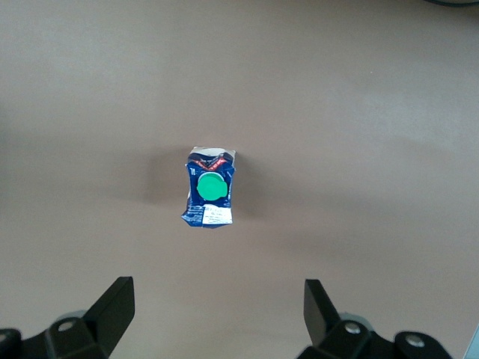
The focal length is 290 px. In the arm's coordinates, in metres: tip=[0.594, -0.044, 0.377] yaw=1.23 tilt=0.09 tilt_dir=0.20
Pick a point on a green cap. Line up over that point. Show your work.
Green cap: pixel (212, 187)
Going straight down, the gripper lands at: (223, 201)
Gap right in the picture ≈ -0.014 m
Gap up in the picture ≈ 0.017 m
Picture right, in the arm's axes = (cos(yaw), sin(yaw)) = (cos(1.23), sin(1.23)) = (0.334, 0.942)
Picture up, in the arm's axes = (-sin(yaw), cos(yaw)) = (-0.942, 0.334)
Move = gap right × picture right + gap up × picture up = -0.014 × (0.334, 0.942) + 0.017 × (-0.942, 0.334) = (-0.021, -0.008) m
Target = tip + move = (0.594, -0.044) + (-0.021, -0.008) = (0.573, -0.052) m
Length of the move = √((-0.021)² + (-0.008)²) = 0.022 m
Lined up already (within 0.02 m)? 0.022 ≥ 0.02, so no
